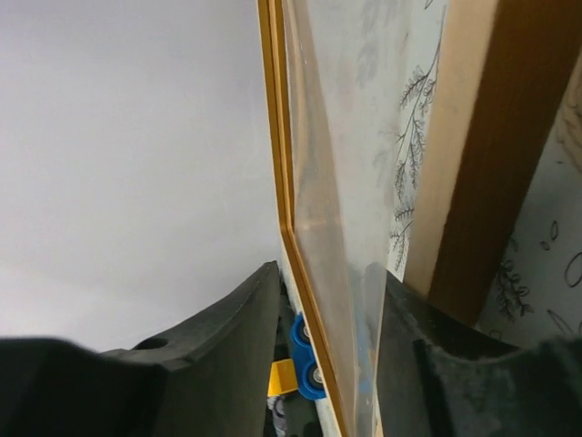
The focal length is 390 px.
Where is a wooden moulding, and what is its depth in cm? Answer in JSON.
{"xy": [511, 40], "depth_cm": 7.4}
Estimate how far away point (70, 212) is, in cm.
53.6
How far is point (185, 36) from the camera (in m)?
0.40
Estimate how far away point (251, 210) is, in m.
0.63
